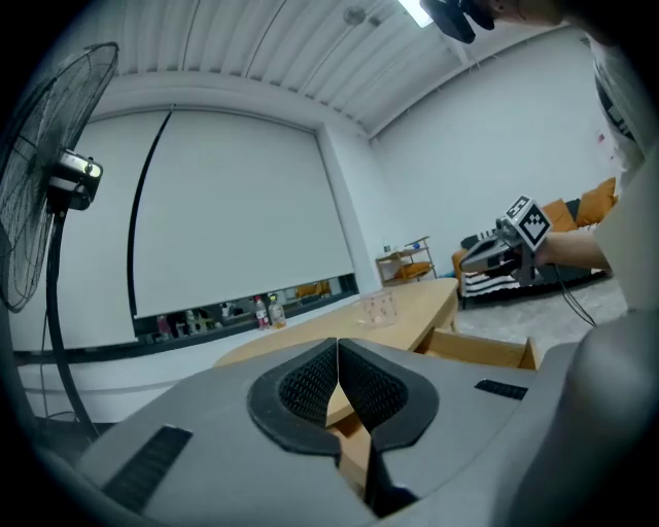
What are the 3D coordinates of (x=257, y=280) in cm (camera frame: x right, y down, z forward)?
(-50.1, 12.2, 99.3)

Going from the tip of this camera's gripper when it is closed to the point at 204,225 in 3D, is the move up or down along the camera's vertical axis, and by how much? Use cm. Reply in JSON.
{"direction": "up", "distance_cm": 29.6}

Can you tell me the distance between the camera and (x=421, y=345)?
14.01 inches

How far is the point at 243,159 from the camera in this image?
3.624 feet

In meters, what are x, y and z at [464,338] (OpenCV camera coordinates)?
(0.305, 0.174, 0.273)

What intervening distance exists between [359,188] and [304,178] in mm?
606

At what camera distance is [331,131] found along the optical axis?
5.345ft

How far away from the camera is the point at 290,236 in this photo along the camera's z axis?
1220 millimetres

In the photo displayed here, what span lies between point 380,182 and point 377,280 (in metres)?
1.386

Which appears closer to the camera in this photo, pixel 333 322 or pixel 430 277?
pixel 333 322

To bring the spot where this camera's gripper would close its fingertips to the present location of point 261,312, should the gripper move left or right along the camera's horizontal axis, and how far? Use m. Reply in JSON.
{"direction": "left", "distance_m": 0.459}

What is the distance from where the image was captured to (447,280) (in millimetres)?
661

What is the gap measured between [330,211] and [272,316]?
3.694 feet

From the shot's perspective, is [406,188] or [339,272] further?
[406,188]

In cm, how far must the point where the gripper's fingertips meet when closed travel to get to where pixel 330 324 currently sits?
45.3

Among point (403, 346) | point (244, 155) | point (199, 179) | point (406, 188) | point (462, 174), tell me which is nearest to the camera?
point (403, 346)

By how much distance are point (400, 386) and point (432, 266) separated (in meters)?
1.791

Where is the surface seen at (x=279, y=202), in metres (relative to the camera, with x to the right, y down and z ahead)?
(-0.441, -0.509, 1.228)

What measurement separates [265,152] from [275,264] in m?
1.097

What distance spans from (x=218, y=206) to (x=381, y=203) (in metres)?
1.684

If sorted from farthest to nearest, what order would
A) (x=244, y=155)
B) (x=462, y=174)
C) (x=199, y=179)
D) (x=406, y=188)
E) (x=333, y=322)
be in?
1. (x=406, y=188)
2. (x=462, y=174)
3. (x=244, y=155)
4. (x=199, y=179)
5. (x=333, y=322)

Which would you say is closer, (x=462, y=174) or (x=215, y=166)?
(x=215, y=166)

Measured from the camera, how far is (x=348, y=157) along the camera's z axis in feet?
5.453

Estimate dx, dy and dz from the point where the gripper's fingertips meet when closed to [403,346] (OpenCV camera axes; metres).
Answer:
(0.119, 0.097, 0.136)

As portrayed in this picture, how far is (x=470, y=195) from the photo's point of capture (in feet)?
4.483

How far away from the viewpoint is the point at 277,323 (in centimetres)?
86.7

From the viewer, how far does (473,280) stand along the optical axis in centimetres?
100.8
